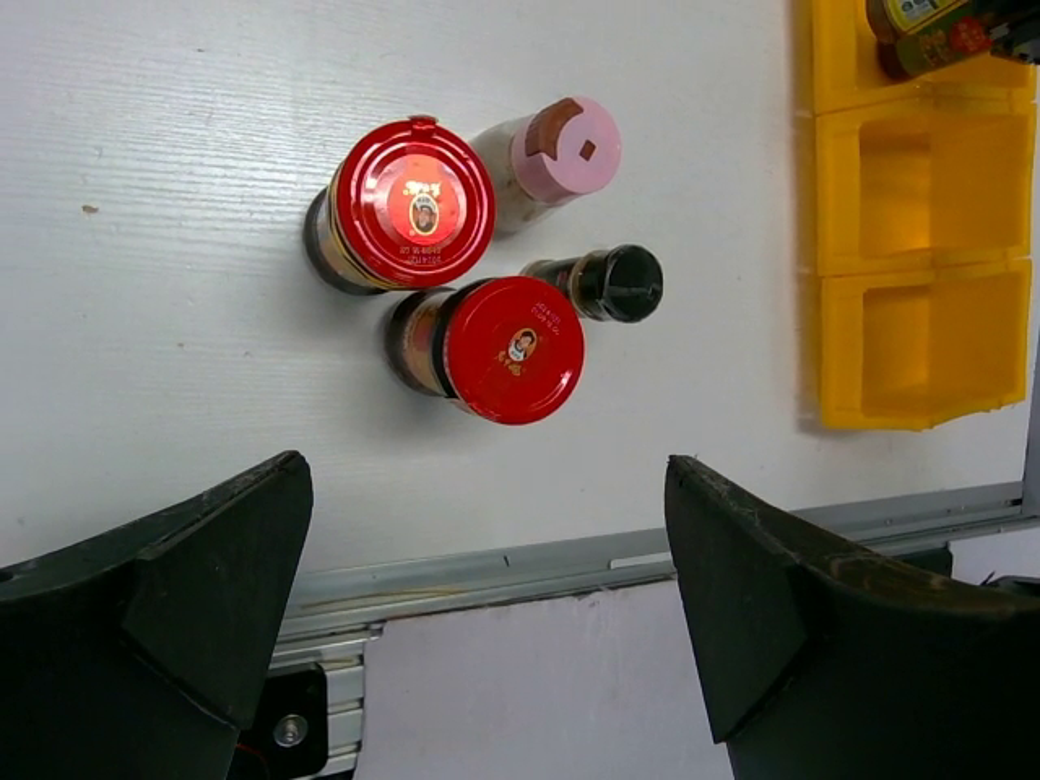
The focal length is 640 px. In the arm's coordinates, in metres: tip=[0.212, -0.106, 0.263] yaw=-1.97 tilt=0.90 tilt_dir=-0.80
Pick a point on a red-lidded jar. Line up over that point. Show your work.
Red-lidded jar: at (402, 220)
Where the gripper would land: (315, 392)
Offset right in the image: about 0.014 m
Offset up in the image: about 0.078 m
Image right, in the arm's axes = (cos(yaw), sin(yaw)) = (cos(-1.97), sin(-1.97)) = (-0.389, -0.921)
Image up, in the arm's axes = (-sin(yaw), cos(yaw)) = (0.921, -0.389)
Move = offset right * image right + offset up * image up = 0.014 * (-0.389, -0.921) + 0.078 * (0.921, -0.389) = (0.066, -0.043) m
New position = tip + move = (0.212, -0.106) + (0.066, -0.043) = (0.278, -0.149) m
Distance to move = sqrt(0.066^2 + (-0.043)^2) = 0.079 m
Already lined up (within 0.02 m)? 0.079 >= 0.02, so no
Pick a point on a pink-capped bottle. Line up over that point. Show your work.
Pink-capped bottle: at (546, 158)
Where the gripper would land: (315, 392)
Offset right in the image: about 0.093 m
Offset up in the image: about 0.116 m
Image right, in the arm's axes = (cos(yaw), sin(yaw)) = (cos(-1.97), sin(-1.97)) = (-0.389, -0.921)
Image up, in the arm's axes = (-sin(yaw), cos(yaw)) = (0.921, -0.389)
Move = offset right * image right + offset up * image up = 0.093 * (-0.389, -0.921) + 0.116 * (0.921, -0.389) = (0.071, -0.131) m
New position = tip + move = (0.212, -0.106) + (0.071, -0.131) = (0.283, -0.237) m
Distance to move = sqrt(0.071^2 + (-0.131)^2) = 0.149 m
Already lined up (within 0.02 m)? 0.149 >= 0.02, so no
